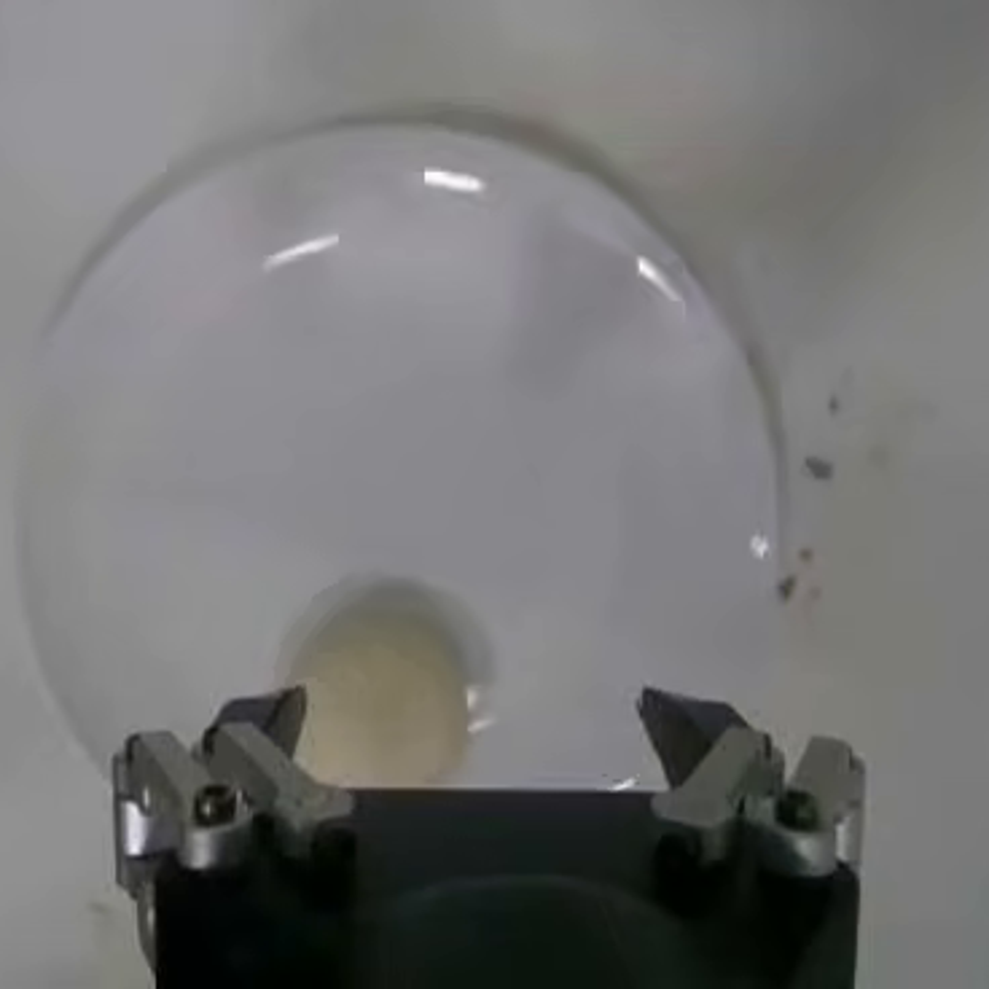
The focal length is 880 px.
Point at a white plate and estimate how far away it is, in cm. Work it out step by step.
Pixel: (399, 369)
Endpoints: (30, 455), (772, 455)
Apparent size = 772 − 30 = 742 px
Physical size ≈ 31.4 cm
Depth = focal length × physical size ÷ apparent size = 880 × 31.4 ÷ 742 = 37.2 cm
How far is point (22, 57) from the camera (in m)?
0.36
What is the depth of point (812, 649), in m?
0.40
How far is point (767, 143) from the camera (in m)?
0.39
